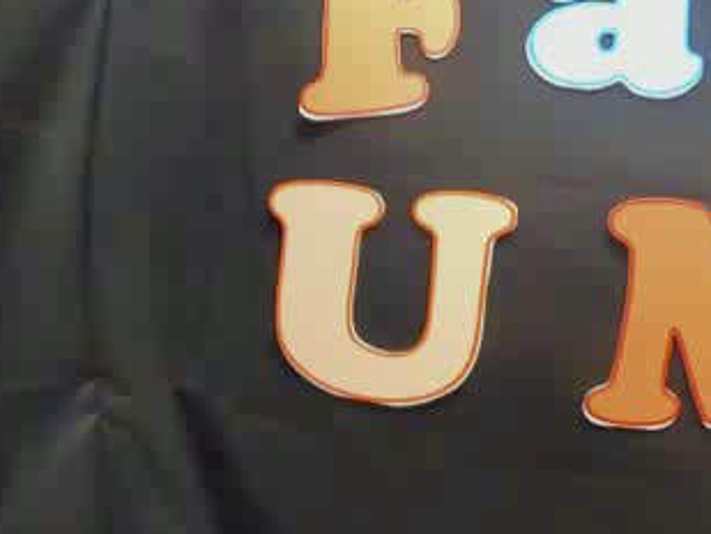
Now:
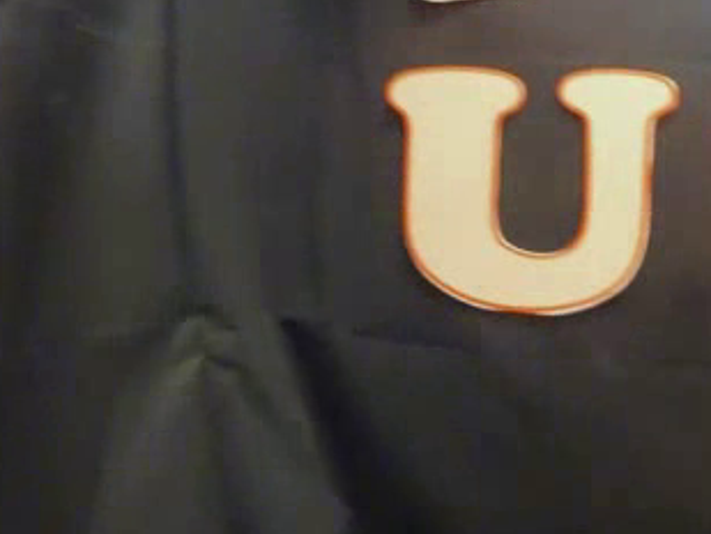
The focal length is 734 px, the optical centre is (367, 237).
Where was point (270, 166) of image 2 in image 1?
[168, 253]
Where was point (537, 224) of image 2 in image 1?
[386, 326]
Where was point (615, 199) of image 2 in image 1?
[454, 309]
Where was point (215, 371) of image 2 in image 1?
[109, 428]
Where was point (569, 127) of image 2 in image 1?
[420, 242]
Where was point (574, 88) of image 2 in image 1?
[427, 207]
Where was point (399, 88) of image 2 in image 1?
[279, 197]
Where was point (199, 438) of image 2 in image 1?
[89, 484]
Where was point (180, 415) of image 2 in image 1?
[73, 462]
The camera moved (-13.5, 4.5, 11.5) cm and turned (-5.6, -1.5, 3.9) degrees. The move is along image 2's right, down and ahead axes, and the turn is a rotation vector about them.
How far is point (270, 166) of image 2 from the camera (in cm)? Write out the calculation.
Match in image 1: (168, 253)
Lens distortion: too large to triangulate
Estimated depth ≈ 90.3 cm
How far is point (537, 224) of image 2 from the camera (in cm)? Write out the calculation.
Match in image 1: (386, 326)
Lens distortion: too large to triangulate
Estimated depth ≈ 79.7 cm
